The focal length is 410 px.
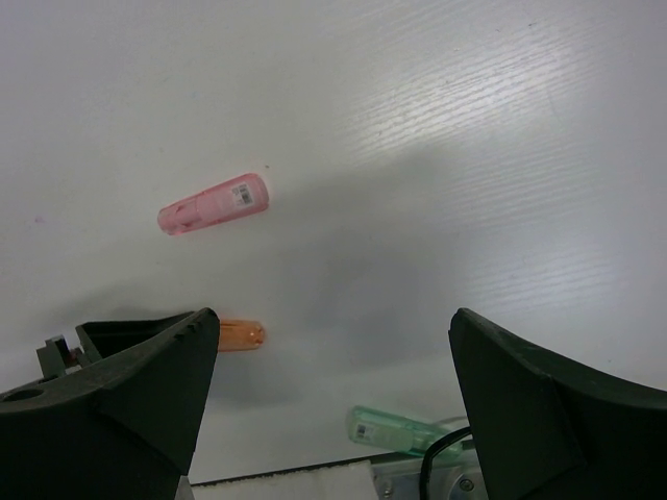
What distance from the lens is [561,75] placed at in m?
0.230

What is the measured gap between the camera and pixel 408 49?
0.241 m

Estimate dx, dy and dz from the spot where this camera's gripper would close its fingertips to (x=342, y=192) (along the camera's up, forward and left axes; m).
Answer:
(0.063, 0.121, -0.005)

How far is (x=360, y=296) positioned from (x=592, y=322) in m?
0.151

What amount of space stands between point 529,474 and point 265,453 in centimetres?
29.3

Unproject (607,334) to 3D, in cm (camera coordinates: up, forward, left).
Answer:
(-5.3, 26.2, -17.3)

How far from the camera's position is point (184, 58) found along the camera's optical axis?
0.266 meters

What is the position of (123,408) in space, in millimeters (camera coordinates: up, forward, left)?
(-32, 82, 43)

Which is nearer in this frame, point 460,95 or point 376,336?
point 460,95

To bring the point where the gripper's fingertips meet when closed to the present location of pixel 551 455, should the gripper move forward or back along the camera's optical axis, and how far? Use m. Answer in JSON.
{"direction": "back", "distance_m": 0.070}

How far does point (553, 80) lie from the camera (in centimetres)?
23.2

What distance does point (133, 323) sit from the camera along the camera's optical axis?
278 millimetres

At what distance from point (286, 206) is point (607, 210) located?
200 mm

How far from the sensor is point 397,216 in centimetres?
26.7

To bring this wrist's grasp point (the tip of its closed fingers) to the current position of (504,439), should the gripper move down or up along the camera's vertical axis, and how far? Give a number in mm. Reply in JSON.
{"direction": "down", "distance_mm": 23}

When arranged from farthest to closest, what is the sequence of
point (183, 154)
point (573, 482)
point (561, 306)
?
point (183, 154), point (561, 306), point (573, 482)

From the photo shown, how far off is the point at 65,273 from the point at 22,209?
59 mm

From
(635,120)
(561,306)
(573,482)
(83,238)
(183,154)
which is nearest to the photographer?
(573,482)

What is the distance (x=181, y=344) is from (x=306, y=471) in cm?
26.7

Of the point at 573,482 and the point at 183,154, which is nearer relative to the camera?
the point at 573,482

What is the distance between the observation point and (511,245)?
10.18 inches

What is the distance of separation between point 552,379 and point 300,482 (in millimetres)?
309

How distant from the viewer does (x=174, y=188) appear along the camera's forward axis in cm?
29.0

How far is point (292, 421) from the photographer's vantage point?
323 millimetres

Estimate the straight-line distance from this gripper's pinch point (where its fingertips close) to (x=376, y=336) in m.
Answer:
0.150

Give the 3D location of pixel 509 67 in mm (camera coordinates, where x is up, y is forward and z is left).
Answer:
(107, 234, -98)
